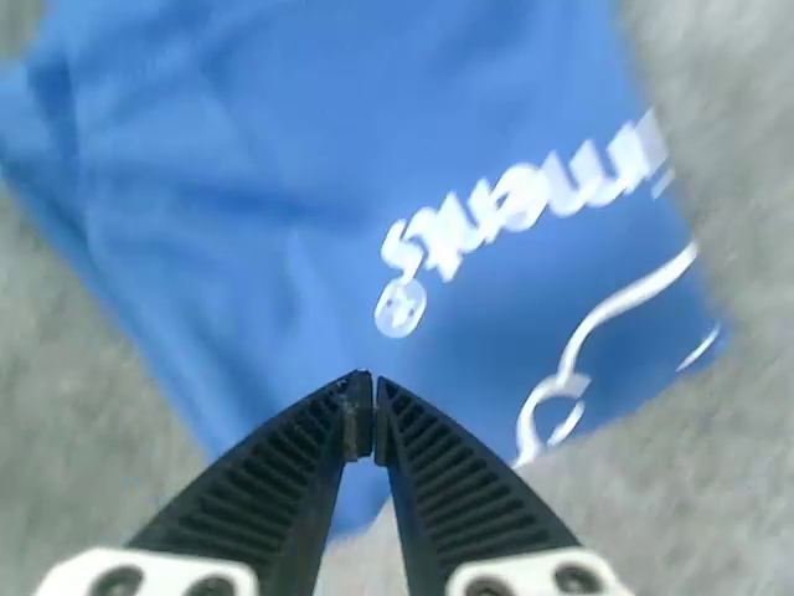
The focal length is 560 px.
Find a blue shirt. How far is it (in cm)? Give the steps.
Pixel: (310, 186)
Edges: (44, 234), (689, 234)
Size in pixels = 689 − 44 = 645 px
Actual size ≈ 18.6 cm
Depth = focal length × actual size / size in pixels = 560 × 18.6 / 645 = 16.1 cm
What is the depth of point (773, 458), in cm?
19.3
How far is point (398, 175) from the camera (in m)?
0.15
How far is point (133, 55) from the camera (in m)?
0.14
